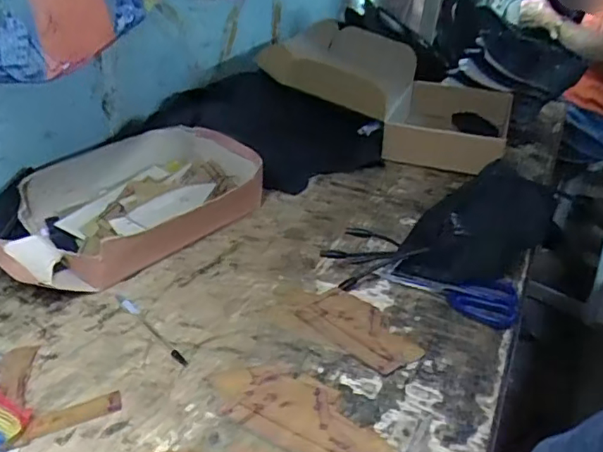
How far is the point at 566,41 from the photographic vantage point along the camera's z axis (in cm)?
138.9

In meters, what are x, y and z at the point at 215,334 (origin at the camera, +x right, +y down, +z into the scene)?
(-0.095, 0.120, 0.610)

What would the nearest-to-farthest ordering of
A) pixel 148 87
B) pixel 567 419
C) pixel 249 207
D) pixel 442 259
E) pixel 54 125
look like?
pixel 442 259 < pixel 54 125 < pixel 249 207 < pixel 148 87 < pixel 567 419

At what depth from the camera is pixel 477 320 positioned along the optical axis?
0.65 meters

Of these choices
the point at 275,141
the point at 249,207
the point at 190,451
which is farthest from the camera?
the point at 275,141

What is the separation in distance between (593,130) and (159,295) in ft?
3.87

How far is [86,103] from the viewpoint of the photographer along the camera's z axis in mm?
798

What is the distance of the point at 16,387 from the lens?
526 millimetres

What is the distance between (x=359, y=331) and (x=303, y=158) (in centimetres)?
48.0

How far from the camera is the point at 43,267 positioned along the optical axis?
0.63 meters

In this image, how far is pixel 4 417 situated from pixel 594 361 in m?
1.76

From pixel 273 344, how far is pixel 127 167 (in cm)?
40.7

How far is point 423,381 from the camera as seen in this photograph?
1.859 feet

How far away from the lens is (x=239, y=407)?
1.714ft

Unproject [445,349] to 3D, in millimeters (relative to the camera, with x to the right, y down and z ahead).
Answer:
(158, 136, 607)

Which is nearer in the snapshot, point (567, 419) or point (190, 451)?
point (190, 451)

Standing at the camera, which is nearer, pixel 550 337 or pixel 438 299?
pixel 438 299

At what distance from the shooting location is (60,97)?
74.3 centimetres

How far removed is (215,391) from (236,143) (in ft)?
1.32

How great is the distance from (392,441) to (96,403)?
0.28 metres

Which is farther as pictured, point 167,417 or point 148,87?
point 148,87

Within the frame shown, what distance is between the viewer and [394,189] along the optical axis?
0.92 metres

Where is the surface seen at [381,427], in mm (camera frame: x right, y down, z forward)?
(75, 189, 516)
